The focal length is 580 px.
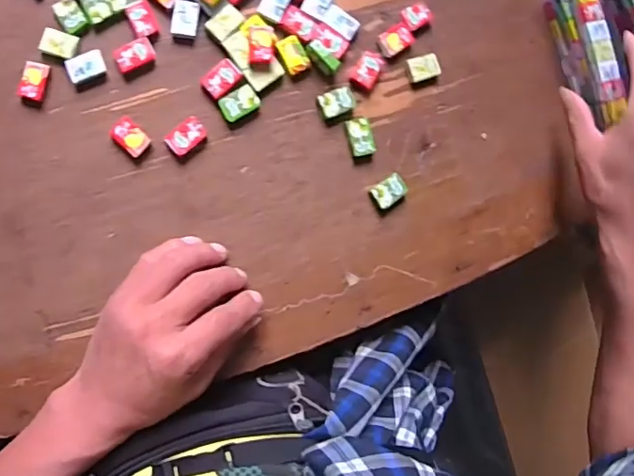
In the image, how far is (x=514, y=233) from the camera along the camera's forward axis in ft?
1.513

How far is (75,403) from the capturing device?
342mm

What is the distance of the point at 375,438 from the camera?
1.297ft

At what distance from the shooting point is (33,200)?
1.199 feet

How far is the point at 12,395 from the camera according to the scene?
371 mm

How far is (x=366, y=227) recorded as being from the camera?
42.9cm

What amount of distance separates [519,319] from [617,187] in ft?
0.887

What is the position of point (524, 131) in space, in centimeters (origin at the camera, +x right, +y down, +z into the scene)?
(17.7, -8.2, 46.0)

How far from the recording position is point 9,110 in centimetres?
35.4

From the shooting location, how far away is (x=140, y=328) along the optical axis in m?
0.328

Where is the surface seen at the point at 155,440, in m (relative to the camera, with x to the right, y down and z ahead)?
(-0.101, 0.138, 0.361)

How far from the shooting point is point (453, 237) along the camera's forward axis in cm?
45.0

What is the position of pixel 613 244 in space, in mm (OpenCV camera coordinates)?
(220, 14, 390)
